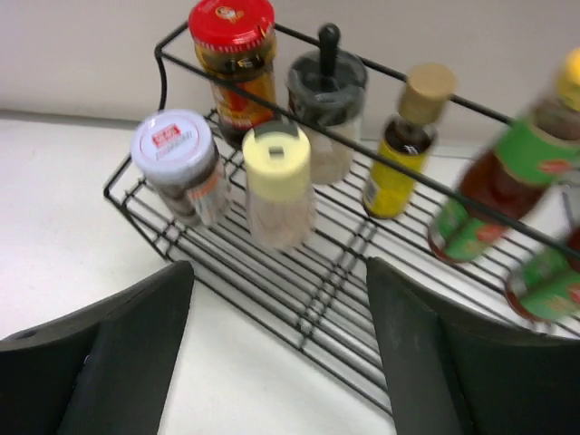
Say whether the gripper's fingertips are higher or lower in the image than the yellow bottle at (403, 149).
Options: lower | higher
lower
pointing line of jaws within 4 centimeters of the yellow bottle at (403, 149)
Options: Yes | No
No
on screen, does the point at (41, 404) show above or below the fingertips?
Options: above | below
below
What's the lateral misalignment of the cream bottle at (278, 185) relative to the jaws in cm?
left by 0.3 centimeters
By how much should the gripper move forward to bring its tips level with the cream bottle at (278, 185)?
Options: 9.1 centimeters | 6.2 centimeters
9.1 centimeters
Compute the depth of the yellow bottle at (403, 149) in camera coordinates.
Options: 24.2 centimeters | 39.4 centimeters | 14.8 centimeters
24.2 centimeters
